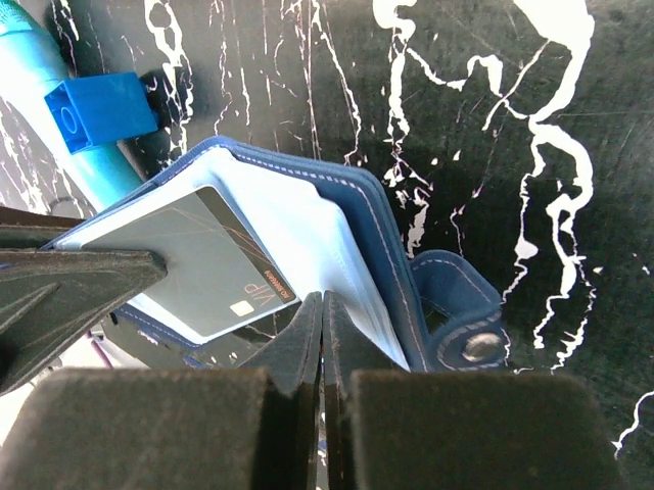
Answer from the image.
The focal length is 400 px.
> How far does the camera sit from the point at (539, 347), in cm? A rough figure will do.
It's about 15 cm away.
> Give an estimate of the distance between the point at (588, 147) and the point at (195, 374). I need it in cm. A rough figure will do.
About 12 cm.
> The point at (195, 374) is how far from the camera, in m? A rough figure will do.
Somewhere near 0.03 m.
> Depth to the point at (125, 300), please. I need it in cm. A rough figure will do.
The point at (125, 300) sits about 16 cm away.
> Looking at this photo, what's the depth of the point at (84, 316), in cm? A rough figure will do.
It's roughly 16 cm from the lens.
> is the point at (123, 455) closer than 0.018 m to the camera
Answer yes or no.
no
